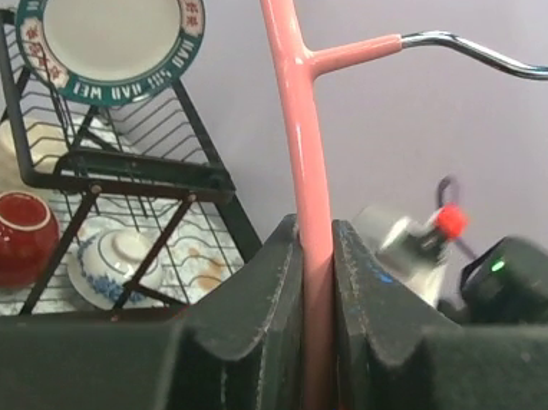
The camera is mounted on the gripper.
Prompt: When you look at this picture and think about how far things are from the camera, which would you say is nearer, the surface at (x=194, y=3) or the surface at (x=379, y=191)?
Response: The surface at (x=194, y=3)

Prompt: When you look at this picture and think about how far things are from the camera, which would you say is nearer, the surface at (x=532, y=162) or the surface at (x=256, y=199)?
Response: The surface at (x=532, y=162)

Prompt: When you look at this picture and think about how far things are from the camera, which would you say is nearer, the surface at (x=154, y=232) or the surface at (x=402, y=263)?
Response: The surface at (x=402, y=263)

